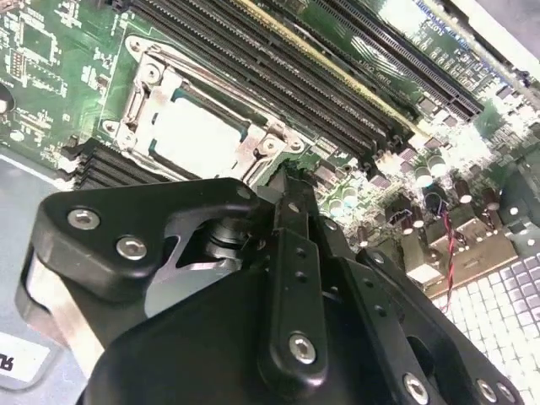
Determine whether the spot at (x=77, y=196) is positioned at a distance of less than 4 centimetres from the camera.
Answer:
Nope
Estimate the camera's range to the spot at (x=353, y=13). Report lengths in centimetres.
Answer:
About 12.7 centimetres.
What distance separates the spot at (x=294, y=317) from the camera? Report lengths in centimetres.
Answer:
It's 6.8 centimetres away.
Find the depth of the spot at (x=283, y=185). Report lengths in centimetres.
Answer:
It's about 14.1 centimetres away.
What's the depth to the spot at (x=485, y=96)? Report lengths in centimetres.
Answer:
Its depth is about 15.1 centimetres.
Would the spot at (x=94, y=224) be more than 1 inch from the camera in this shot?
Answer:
Yep
